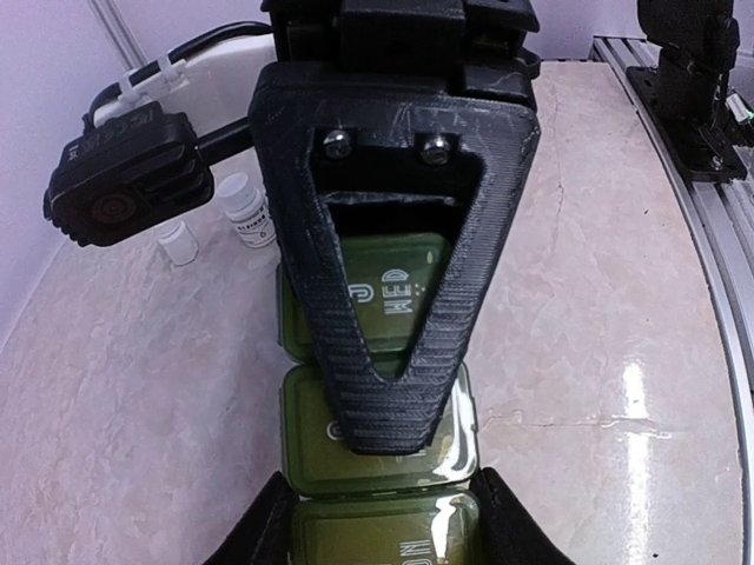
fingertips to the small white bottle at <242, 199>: 0.258 m.
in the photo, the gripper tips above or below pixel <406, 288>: Below.
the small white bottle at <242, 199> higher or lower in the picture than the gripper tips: Higher.
